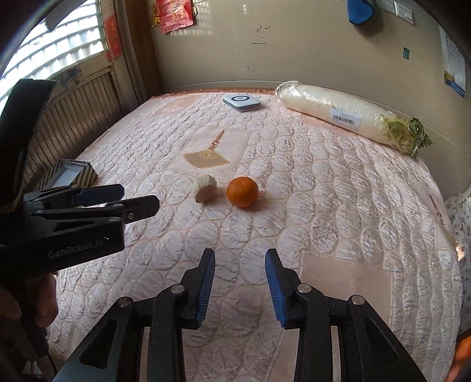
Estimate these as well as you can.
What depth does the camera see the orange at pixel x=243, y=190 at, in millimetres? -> 174mm
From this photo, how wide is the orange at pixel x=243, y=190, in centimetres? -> 3.1cm
